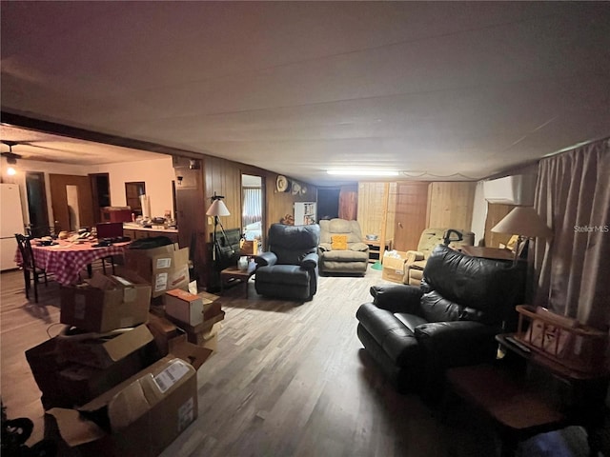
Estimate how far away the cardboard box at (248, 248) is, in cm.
425.8
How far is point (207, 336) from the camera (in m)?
2.348
